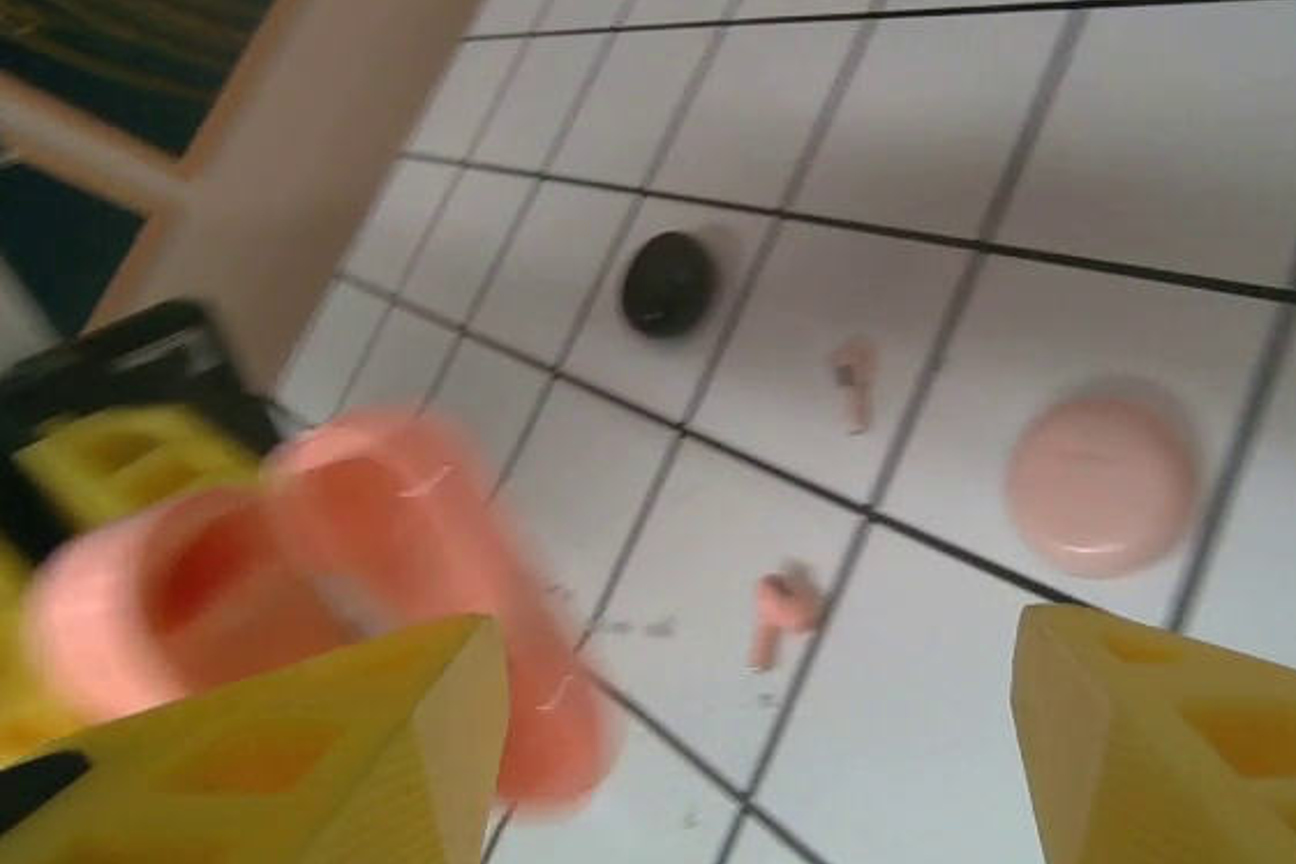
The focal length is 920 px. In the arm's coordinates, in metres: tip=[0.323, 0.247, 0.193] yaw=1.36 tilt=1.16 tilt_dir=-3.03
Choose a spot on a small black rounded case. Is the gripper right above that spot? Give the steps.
Small black rounded case: pixel (666, 285)
Going straight down, the gripper lands at: (1225, 801)
Gap right in the image ≈ -0.160 m
Gap up in the image ≈ 0.208 m
Image right, in the arm's axes = (cos(yaw), sin(yaw)) = (cos(1.36), sin(1.36)) = (0.209, 0.978)
Image up, in the arm's axes = (-sin(yaw), cos(yaw)) = (-0.978, 0.209)
Move = gap right · image right + gap up · image up = -0.160 · (0.209, 0.978) + 0.208 · (-0.978, 0.209) = (-0.237, -0.113) m
Target = tip + move = (0.323, 0.247) + (-0.237, -0.113) = (0.086, 0.134) m
Distance to move = √((-0.237)² + (-0.113)²) = 0.263 m
Lined up (within 0.02 m)? 0.263 ≥ 0.02, so no
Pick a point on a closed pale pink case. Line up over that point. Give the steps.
Closed pale pink case: pixel (1103, 481)
Going straight down, the gripper lands at: (1225, 801)
Gap right in the image ≈ -0.004 m
Gap up in the image ≈ 0.074 m
Image right, in the arm's axes = (cos(yaw), sin(yaw)) = (cos(1.36), sin(1.36)) = (0.209, 0.978)
Image up, in the arm's axes = (-sin(yaw), cos(yaw)) = (-0.978, 0.209)
Move = gap right · image right + gap up · image up = -0.004 · (0.209, 0.978) + 0.074 · (-0.978, 0.209) = (-0.073, 0.012) m
Target = tip + move = (0.323, 0.247) + (-0.073, 0.012) = (0.250, 0.259) m
Distance to move = √((-0.073)² + 0.012²) = 0.074 m
Already lined up (within 0.02 m)? 0.074 ≥ 0.02, so no
